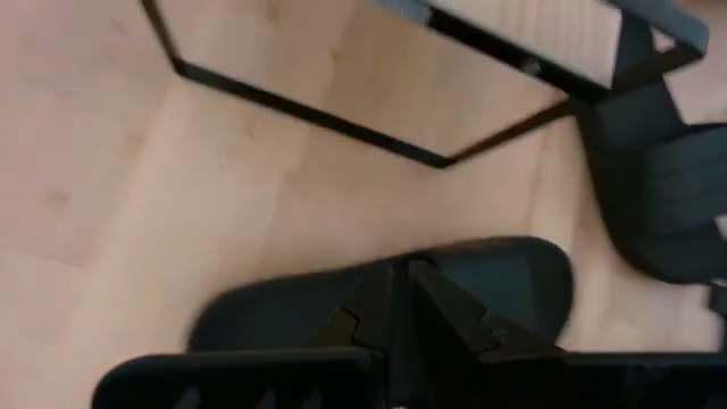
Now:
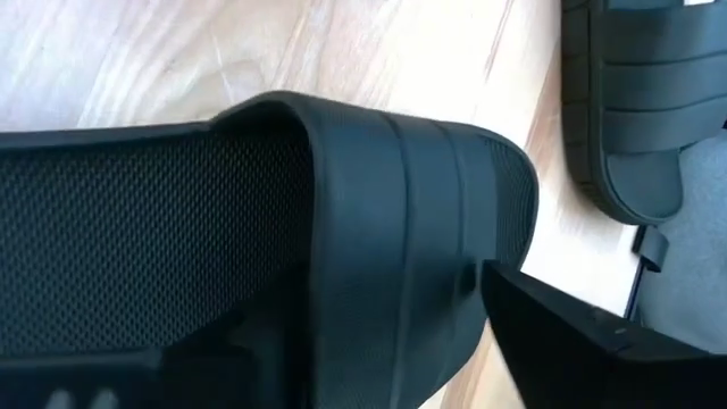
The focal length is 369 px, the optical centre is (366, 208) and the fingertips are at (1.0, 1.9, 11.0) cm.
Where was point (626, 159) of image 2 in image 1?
[660, 238]
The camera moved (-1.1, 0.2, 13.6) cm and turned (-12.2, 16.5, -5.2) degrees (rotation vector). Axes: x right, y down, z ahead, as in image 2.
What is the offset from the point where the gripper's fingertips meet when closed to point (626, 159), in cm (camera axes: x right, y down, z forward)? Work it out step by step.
Same point in image 1: (660, 238)
Lens distortion: small
With the camera's turn undone = (660, 238) rotated by (12.2, -16.5, 5.2) degrees = (515, 178)
Disparity in x = 515 - 626 = -111 px
Pixels from centre = 515 - 366 = 149 px
Depth = (focal length · move right - pixels from centre · move ahead) / disparity = (369 · (-1.1) - 149 · 13.6) / (-111) = (-405.9 - 2026.4) / (-111) = -2432.3 / (-111) = 21.9 cm
Right of the camera ≈ 15.6 cm
Down from the camera ≈ -2.9 cm
From the fingertips = (right, down, depth) - fingertips = (15.6, -2.9, 21.9) - (1.0, 1.9, 11.0) = (14.6, -4.8, 10.9) cm
Between the fingers? no
